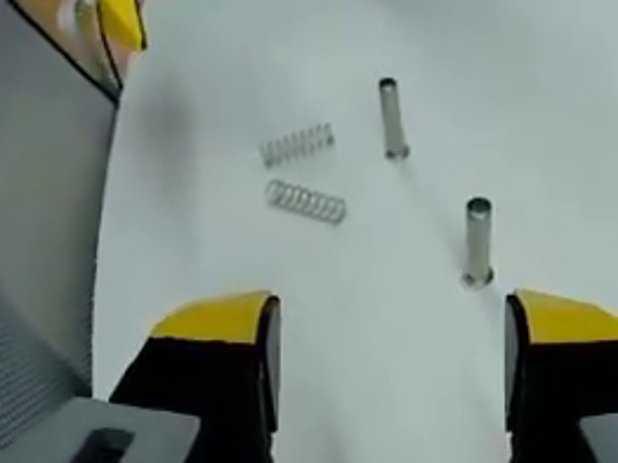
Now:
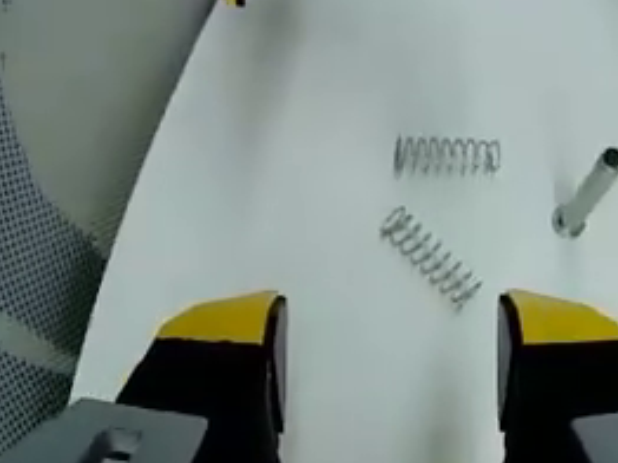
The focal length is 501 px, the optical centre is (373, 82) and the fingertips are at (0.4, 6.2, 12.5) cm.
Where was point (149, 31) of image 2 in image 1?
[70, 167]
